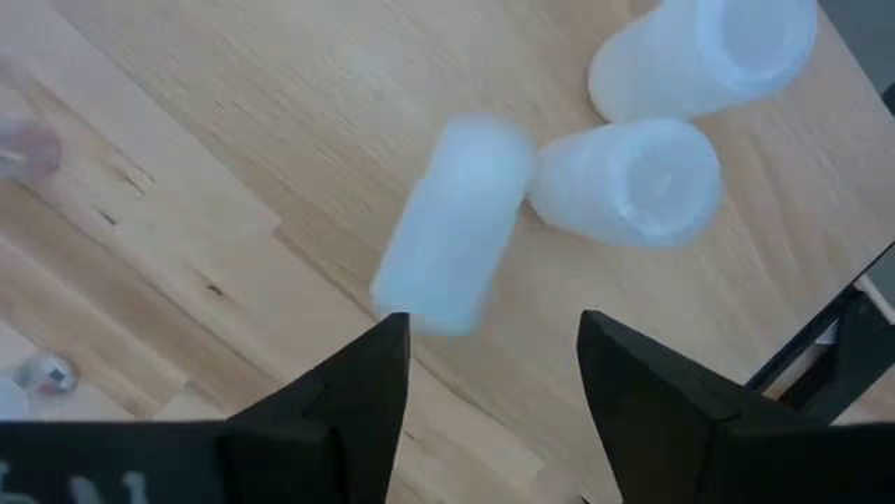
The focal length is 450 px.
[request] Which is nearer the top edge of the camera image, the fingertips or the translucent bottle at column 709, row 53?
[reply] the translucent bottle at column 709, row 53
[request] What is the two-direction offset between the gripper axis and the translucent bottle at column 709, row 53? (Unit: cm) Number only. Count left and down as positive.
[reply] [-5, -6]
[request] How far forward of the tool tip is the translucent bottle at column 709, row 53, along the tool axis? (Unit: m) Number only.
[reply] 0.02
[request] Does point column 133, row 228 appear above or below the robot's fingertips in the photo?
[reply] above
